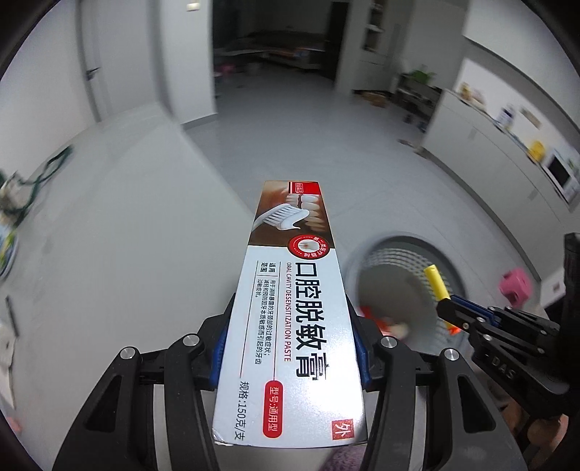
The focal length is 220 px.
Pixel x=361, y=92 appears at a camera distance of 114.8 in.
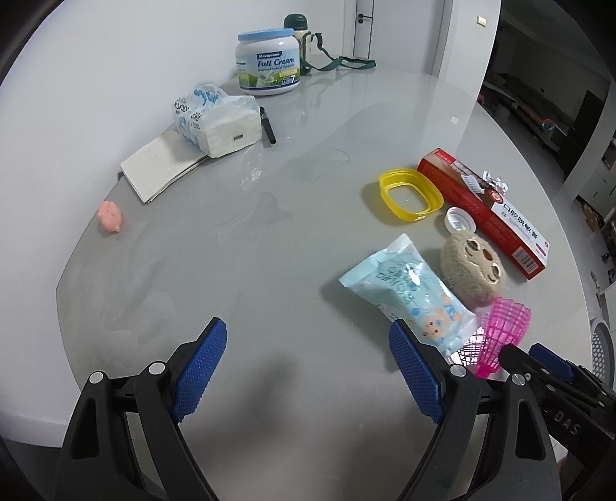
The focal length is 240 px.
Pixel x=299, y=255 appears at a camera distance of 8.6 in.
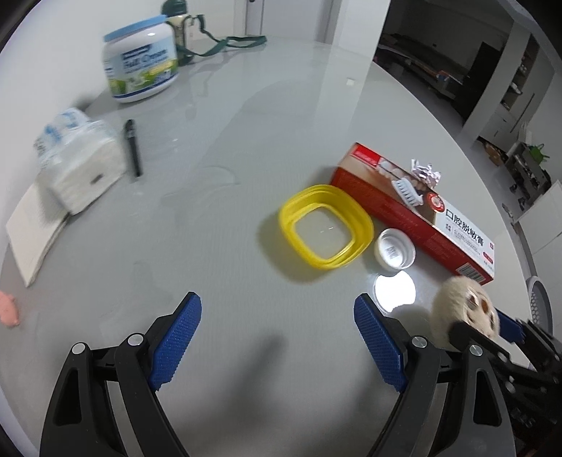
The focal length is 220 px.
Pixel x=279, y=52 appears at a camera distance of 19.2 in.
